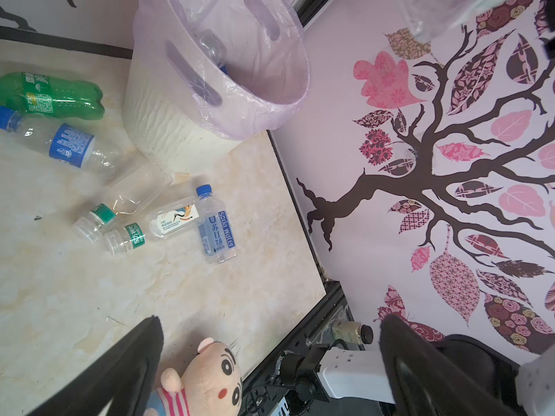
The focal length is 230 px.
Q: how far the green bottle at (41,95) from the blue-labelled bottle at (67,144)
Measure in inches. Use a full sentence.
A: Measured in 3D, the distance from the green bottle at (41,95) to the blue-labelled bottle at (67,144) is 3.1 inches.
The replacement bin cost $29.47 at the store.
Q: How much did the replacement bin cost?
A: It cost $29.47.
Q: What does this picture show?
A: Several plastic bottles lie on a light floor beside a lined white bin and a plush toy, with a wall decorated with a pink-leaved tree and dark gripper fingers at the bottom edge.
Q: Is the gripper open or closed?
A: The gripper is open.
